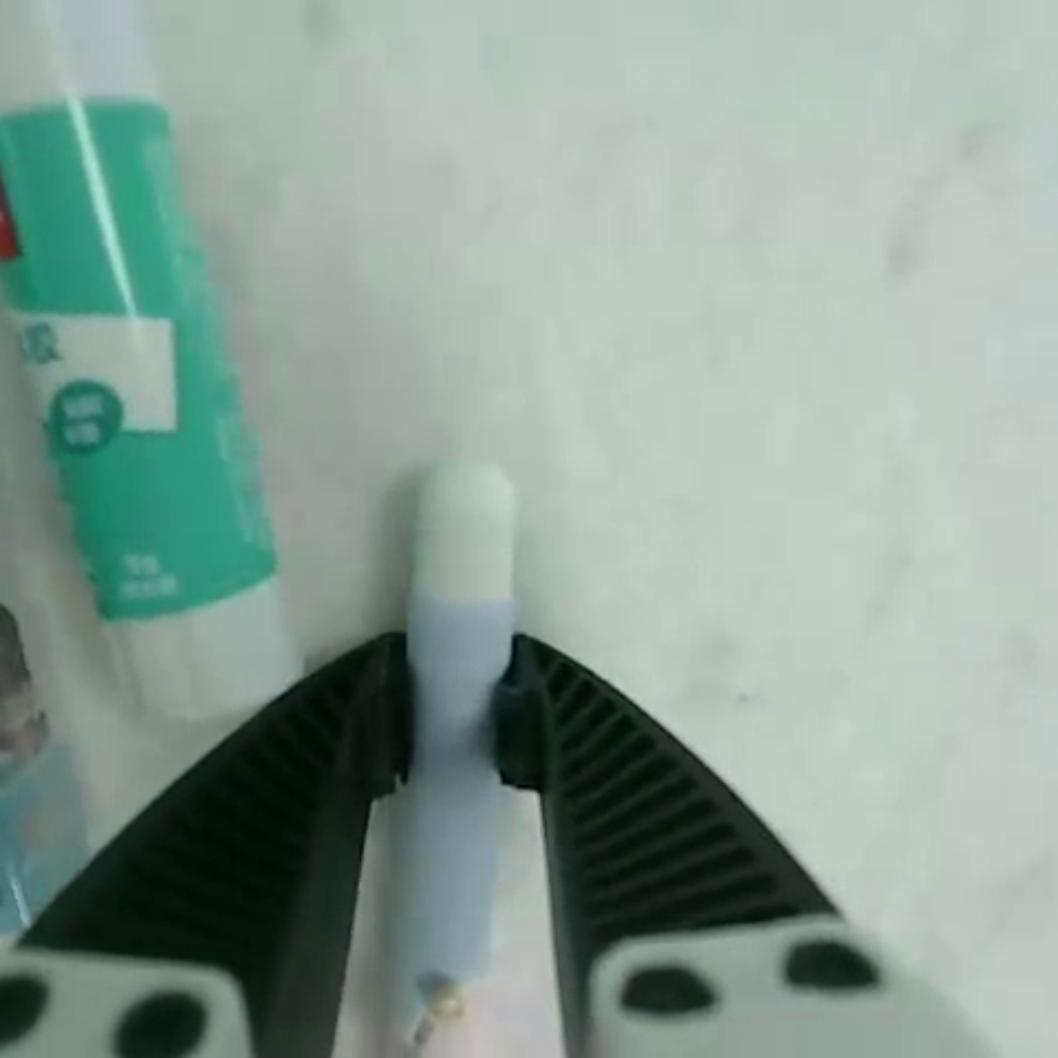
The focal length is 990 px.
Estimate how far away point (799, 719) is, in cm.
16.4
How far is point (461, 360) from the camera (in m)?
0.145
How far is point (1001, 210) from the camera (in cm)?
14.5
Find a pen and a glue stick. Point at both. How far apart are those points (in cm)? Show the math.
Pen: pixel (446, 638), depth ~ 13.3 cm
Glue stick: pixel (126, 355), depth ~ 12.0 cm
Gap across the image ~ 5.2 cm
Depth gap = 13.3 - 12.0 = 1.3 cm
Total distance = sqrt(gap across the image**2 + depth gap**2) = sqrt(5.2**2 + 1.3**2) = 5.4 cm
